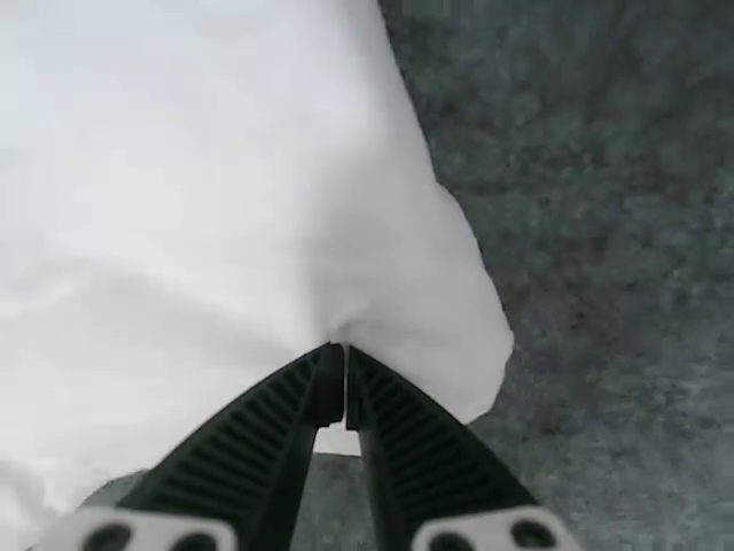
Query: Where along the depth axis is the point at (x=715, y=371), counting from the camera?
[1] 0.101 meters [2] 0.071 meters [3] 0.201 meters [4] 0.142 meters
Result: 4
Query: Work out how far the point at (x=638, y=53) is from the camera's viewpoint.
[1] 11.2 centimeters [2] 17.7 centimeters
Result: 1
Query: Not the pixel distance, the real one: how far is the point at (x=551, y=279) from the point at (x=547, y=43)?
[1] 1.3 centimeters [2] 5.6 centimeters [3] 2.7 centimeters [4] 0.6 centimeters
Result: 2
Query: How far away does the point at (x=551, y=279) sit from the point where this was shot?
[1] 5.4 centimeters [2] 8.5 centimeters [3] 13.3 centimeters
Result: 3
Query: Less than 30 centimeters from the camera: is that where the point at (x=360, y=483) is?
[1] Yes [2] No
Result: 1
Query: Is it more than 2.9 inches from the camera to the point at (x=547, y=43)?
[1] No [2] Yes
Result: 2
